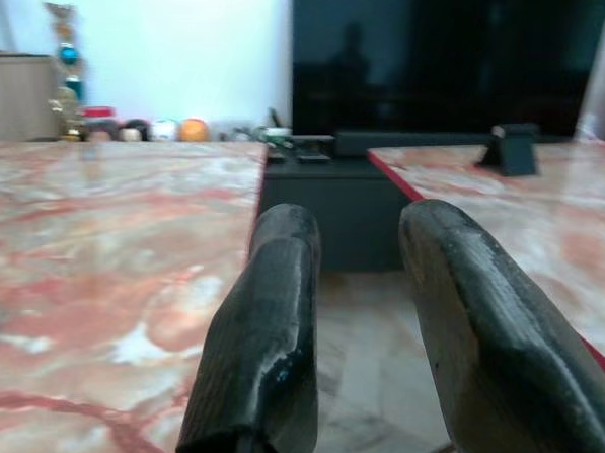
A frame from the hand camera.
**What's the camera's distance to the spot at <440, 219>? Answer in inches. Number only.**
3.3

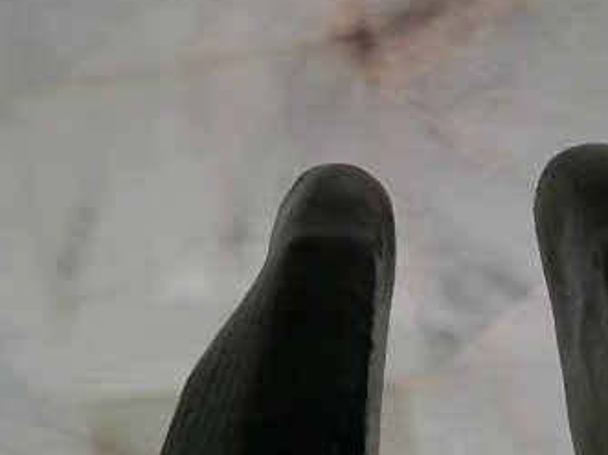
**What's the camera's distance to the spot at <22, 404>? Answer in inches. Number only.**
34.4

